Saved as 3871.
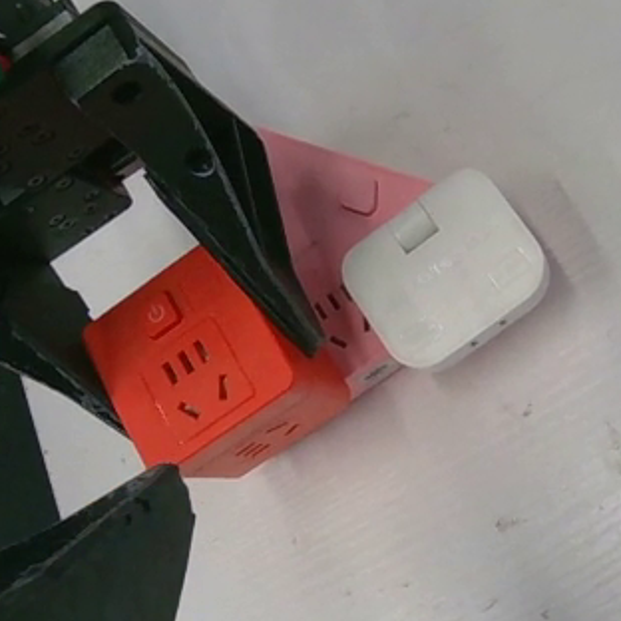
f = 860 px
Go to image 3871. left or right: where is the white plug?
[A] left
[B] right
[B]
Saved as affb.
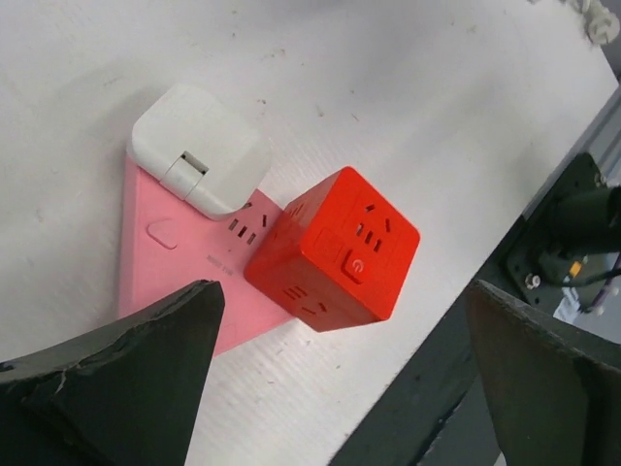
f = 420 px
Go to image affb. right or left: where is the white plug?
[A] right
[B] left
[B]
